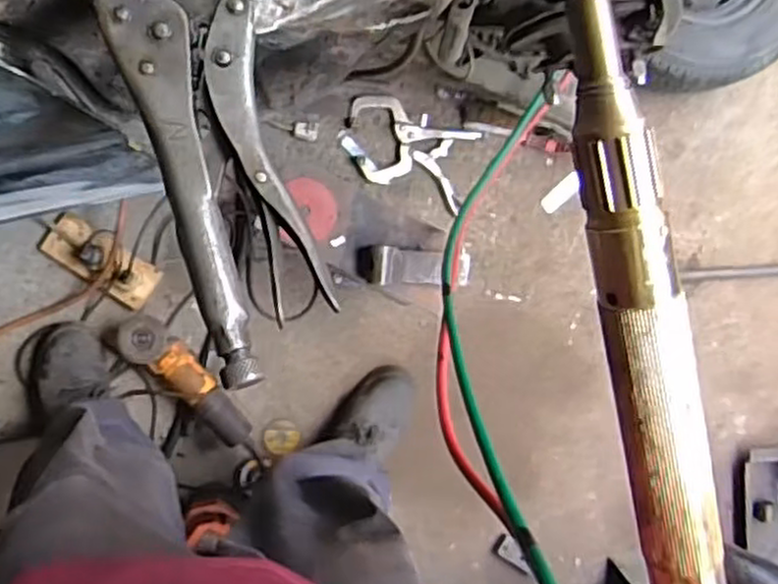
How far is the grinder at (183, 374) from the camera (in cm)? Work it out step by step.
Opposite edges: (114, 327), (254, 444)
True size ~ 31.5 cm
Size in the image = sqrt((254 - 114)**2 + (444 - 327)**2) = 182 px
Focal length ~ 740 px
Depth = focal length * true size / size in the image = 740 * 31.5 / 182 = 128.1 cm
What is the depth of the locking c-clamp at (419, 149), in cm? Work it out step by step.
Opposite edges: (340, 146), (456, 193)
True size ~ 23.9 cm
Size in the image = sqrt((456 - 340)**2 + (193 - 146)**2) = 125 px
Depth = focal length * true size / size in the image = 740 * 23.9 / 125 = 141.5 cm
